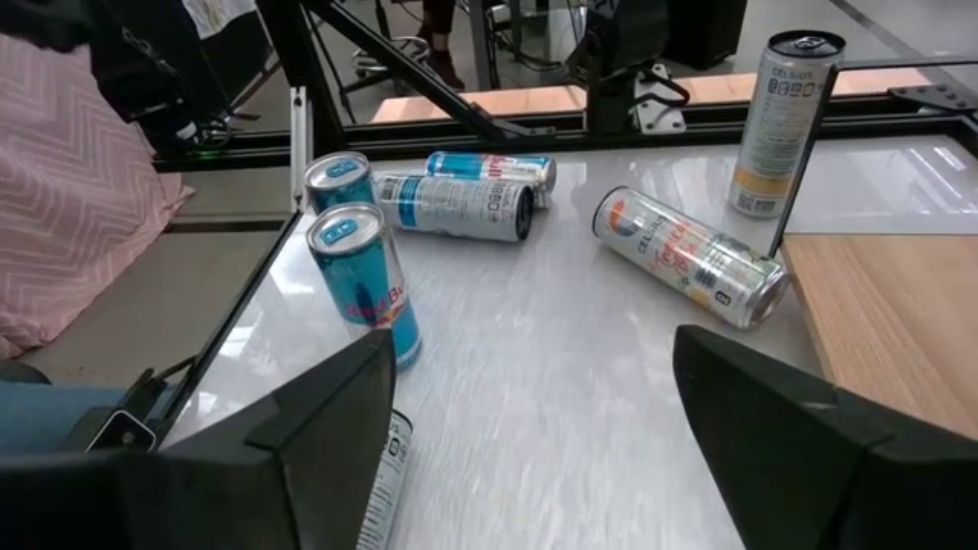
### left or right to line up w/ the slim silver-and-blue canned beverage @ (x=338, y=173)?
left

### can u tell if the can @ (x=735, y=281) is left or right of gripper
right

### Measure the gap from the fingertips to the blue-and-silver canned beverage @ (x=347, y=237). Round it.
0.23 m

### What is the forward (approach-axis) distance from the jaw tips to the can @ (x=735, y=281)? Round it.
0.24 m

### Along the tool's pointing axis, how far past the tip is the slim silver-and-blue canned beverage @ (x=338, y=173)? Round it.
0.28 m

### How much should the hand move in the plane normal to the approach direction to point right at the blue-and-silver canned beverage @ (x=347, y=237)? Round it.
0.10 m to the left / 0.04 m down

